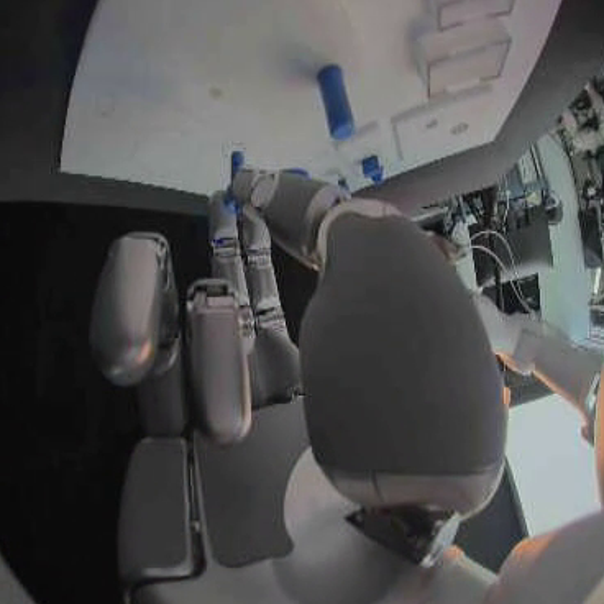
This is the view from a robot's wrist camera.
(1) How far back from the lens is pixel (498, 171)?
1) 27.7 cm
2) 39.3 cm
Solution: 2
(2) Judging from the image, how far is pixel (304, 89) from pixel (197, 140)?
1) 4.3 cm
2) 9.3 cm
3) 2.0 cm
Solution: 2
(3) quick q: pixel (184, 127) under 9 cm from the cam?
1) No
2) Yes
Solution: 1
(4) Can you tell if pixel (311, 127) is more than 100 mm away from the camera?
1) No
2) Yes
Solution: 2
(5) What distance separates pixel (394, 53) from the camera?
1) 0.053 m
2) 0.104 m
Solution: 2
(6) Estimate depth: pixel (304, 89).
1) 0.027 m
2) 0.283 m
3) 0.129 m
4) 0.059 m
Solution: 3
